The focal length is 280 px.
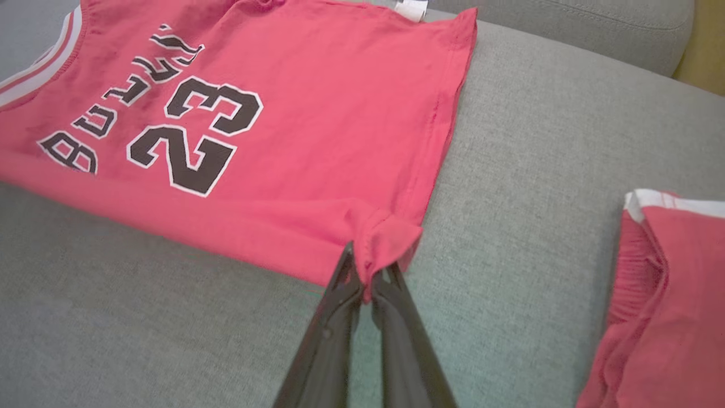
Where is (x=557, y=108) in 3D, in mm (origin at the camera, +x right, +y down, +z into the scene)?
(149, -91, 210)

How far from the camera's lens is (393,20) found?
0.25 meters

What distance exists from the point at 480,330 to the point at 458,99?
6.50 inches

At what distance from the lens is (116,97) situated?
218 mm

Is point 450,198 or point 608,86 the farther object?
point 608,86

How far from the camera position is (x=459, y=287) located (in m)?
0.16

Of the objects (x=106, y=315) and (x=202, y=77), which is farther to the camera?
(x=202, y=77)

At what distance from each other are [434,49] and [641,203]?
0.614ft

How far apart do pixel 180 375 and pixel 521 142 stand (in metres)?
0.27

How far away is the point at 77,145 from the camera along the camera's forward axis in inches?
8.00

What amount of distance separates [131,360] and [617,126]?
0.37m

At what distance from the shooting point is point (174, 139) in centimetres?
20.4

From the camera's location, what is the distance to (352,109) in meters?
0.20

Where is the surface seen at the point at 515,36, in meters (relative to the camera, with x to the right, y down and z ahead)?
(0.143, -0.178, 0.256)

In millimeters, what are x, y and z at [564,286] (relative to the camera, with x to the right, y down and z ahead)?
(119, 35, 162)

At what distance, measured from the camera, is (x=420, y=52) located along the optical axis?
9.13 inches

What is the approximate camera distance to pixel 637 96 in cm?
22.2

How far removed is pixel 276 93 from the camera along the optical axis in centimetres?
21.5

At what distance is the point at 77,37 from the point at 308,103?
0.24 metres

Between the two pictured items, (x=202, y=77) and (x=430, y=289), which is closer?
(x=430, y=289)

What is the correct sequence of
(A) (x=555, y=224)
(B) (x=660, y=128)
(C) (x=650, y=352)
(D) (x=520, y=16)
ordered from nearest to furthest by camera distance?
(C) (x=650, y=352)
(A) (x=555, y=224)
(B) (x=660, y=128)
(D) (x=520, y=16)

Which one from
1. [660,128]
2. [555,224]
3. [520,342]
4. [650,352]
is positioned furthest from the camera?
[660,128]

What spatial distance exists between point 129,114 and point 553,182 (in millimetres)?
316
